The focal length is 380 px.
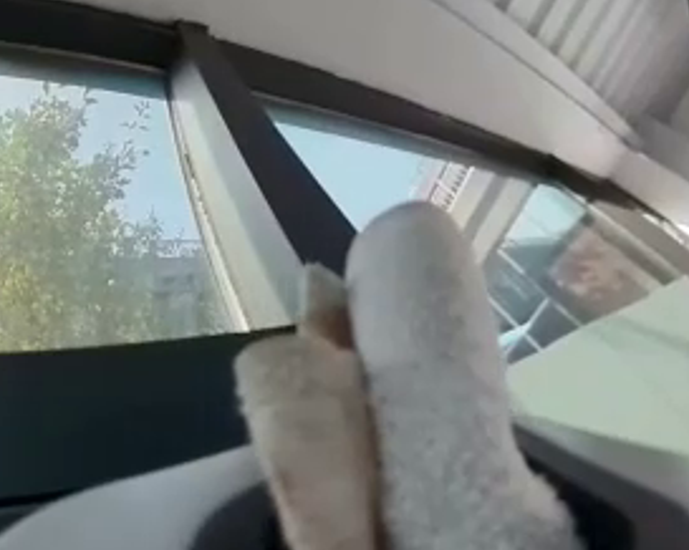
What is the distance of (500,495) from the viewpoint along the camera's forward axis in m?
0.063

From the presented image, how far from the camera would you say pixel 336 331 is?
0.295 feet

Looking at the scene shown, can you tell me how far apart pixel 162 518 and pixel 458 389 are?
0.062 meters

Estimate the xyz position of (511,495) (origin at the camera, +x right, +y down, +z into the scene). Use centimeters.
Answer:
(2.9, 4.3, 6.3)

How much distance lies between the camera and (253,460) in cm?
8.1

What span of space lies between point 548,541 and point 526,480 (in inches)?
0.48

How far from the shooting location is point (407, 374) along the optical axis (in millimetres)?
75

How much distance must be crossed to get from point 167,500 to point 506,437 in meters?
0.068

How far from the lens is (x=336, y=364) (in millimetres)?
81

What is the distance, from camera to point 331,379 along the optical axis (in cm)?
7.8

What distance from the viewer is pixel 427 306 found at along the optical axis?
0.079 m

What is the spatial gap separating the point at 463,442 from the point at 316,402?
0.096ft

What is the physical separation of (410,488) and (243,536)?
0.105 feet

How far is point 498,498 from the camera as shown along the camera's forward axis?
0.206ft

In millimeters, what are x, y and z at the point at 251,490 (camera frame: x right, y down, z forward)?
(-20, 44, 75)

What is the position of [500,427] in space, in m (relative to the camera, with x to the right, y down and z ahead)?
(0.030, 0.031, 0.070)

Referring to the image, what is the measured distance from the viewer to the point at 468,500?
6.4cm

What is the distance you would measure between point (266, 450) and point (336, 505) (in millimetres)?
17
